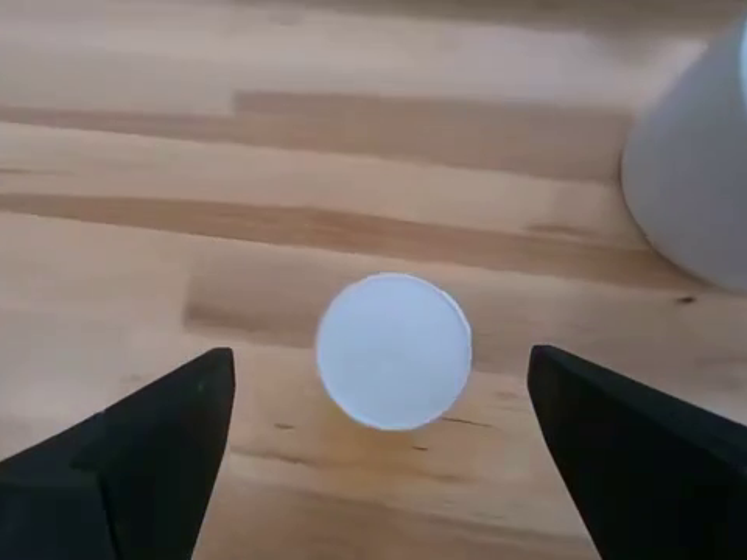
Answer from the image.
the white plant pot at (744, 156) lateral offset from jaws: 11 cm right
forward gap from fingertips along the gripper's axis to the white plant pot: 6 cm
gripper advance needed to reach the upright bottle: 3 cm
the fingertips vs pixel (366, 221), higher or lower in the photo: lower
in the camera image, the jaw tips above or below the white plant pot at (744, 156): below
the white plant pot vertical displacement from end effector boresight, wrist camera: 4 cm up
